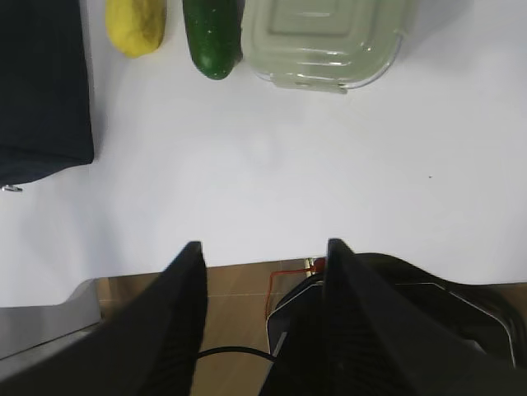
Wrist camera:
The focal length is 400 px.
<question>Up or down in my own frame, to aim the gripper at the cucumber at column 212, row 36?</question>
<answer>Up.</answer>
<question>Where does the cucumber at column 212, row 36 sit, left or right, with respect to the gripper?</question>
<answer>Left.</answer>
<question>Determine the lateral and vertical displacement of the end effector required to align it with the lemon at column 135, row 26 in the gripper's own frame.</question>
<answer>Left: 0.103 meters, up: 0.051 meters.</answer>
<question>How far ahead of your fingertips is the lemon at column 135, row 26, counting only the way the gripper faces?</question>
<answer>0.278 meters.</answer>
